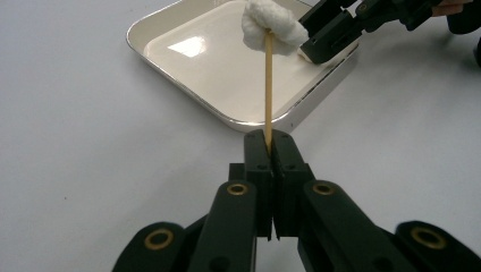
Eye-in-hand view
range offset the point at column 59, row 162 behind the white puff at column 272, row 26 = 0.05 meters
the point at column 161, row 172 camera range = 0.14 meters
the point at column 193, row 124 camera range = 0.17 meters
nearest pick (the point at column 297, row 169, the point at column 177, row 170) = The point at column 297, row 169
less depth (the point at column 79, row 103 vs the point at column 249, row 169) = The point at column 249, row 169
distance between the white puff at column 272, row 26 and the point at column 161, row 172 = 0.10 meters
the point at column 59, row 162 ↔ the point at column 79, row 103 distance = 0.05 meters
